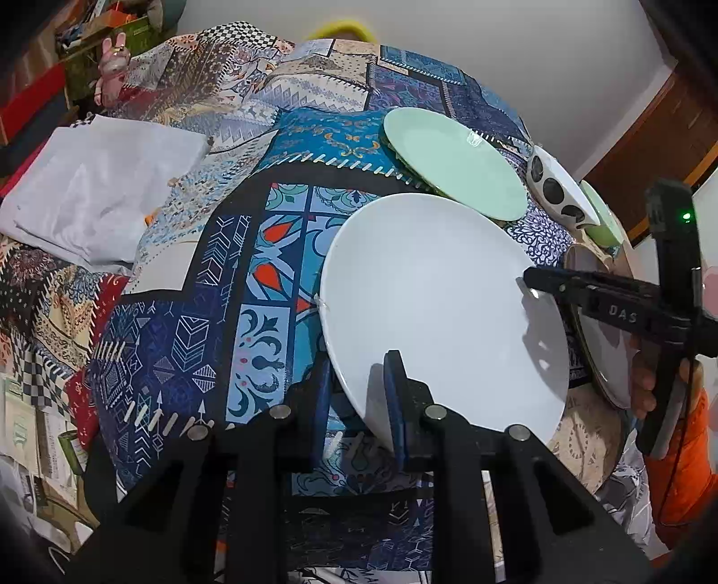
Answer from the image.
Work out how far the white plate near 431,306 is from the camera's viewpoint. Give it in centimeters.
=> Around 15.8 centimeters.
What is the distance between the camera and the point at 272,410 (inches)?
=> The depth is 3.0 inches.
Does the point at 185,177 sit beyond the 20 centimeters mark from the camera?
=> yes
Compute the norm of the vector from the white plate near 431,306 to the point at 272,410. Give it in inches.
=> Roughly 4.3 inches.
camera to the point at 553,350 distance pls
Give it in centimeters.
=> 16.8 centimeters or so.
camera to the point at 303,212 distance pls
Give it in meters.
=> Around 0.175 meters.
